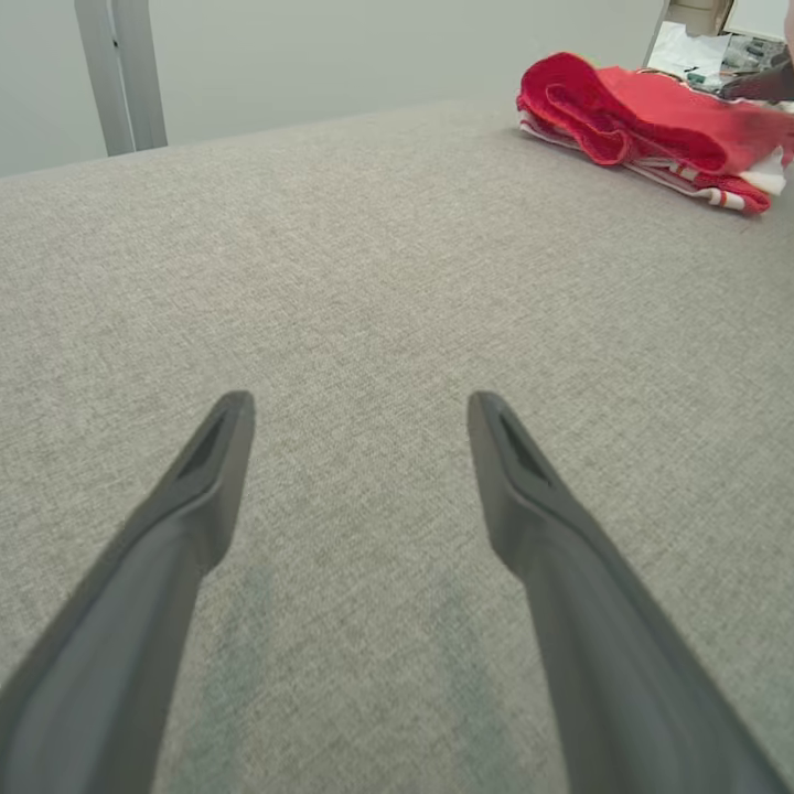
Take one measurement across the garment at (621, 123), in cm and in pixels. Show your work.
Real size ≈ 18.9 cm
Edge pixels: (516, 98), (787, 164)
Size in the image = sqrt((787 - 516)^2 + (164 - 98)^2) = 279 px
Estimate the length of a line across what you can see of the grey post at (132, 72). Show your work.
Real size ≈ 7.3 cm
Edge pixels: (90, 78), (156, 69)
Size in the image = sqrt((156 - 90)^2 + (78 - 69)^2) = 67 px
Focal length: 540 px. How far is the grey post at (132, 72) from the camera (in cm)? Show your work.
Distance = focal length * real size / size in the image = 540 * 7.3 / 67 = 58.8 cm
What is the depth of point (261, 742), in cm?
10.6
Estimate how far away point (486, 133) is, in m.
0.394
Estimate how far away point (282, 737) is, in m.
0.107
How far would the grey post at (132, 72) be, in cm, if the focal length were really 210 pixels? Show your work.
Distance = focal length * real size / size in the image = 210 * 7.3 / 67 = 22.9 cm
